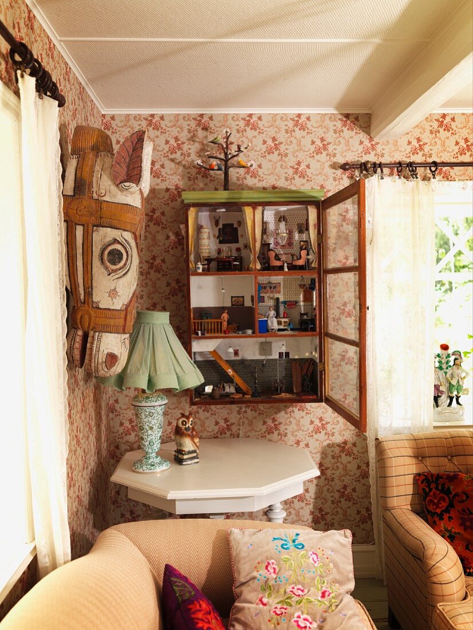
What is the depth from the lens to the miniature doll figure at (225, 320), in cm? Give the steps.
Edges: (224, 309), (224, 334)
Actual span parallel to the image plane: about 13.4 cm
Span in pixels = 334 - 309 = 25 px
Focal length: about 530 px
Depth = focal length * actual span / span in pixels = 530 * 13.4 / 25 = 284.1 cm
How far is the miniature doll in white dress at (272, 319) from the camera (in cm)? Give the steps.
Edges: (270, 307), (273, 332)
Actual span parallel to the image plane: about 13.8 cm
Span in pixels = sqrt((273 - 270)^2 + (332 - 307)^2) = 25 px
Depth = focal length * actual span / span in pixels = 530 * 13.8 / 25 = 292.6 cm
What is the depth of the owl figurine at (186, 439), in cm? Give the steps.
Edges: (185, 415), (185, 465)
Actual span parallel to the image plane: about 24.4 cm
Span in pixels = 465 - 415 = 50 px
Depth = focal length * actual span / span in pixels = 530 * 24.4 / 50 = 258.6 cm
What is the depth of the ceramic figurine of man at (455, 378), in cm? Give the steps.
Edges: (457, 350), (457, 405)
Actual span parallel to the image plane: about 32.9 cm
Span in pixels = 405 - 350 = 55 px
Depth = focal length * actual span / span in pixels = 530 * 32.9 / 55 = 317.0 cm
